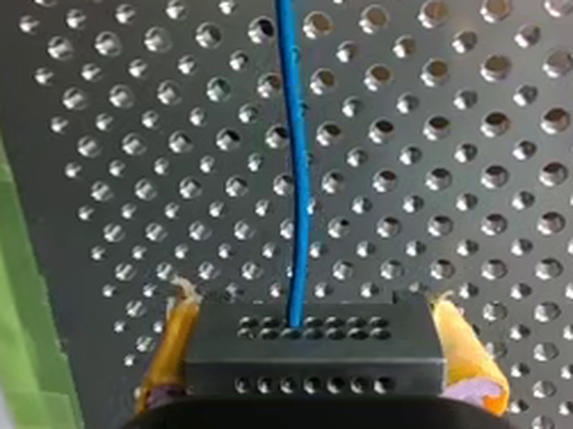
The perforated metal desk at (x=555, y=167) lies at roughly 0.25 meters from the camera.
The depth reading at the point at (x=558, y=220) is 0.26 meters.
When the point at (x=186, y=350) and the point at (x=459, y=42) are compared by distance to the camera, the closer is the point at (x=186, y=350).
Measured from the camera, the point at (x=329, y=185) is 0.27 meters away.
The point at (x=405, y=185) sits 0.26 meters from the camera.
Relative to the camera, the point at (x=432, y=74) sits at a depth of 0.24 meters.
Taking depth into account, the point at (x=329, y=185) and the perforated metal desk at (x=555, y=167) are 0.08 meters apart.
